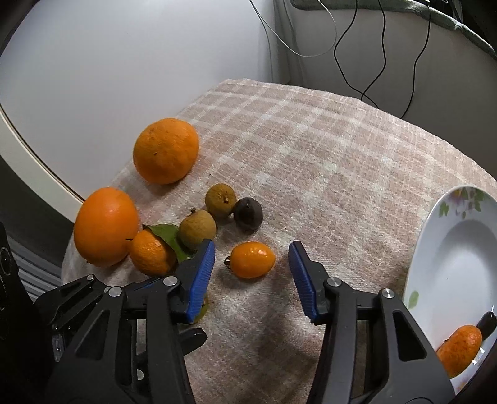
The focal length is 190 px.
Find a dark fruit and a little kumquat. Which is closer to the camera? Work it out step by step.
Dark fruit: pixel (248, 214), depth ≈ 13.3 cm
Little kumquat: pixel (252, 259), depth ≈ 11.1 cm
Compare the depths: 11.1 < 13.3
Closer: little kumquat
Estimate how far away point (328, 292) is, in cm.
6.8
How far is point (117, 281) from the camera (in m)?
0.136
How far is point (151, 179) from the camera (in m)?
0.172
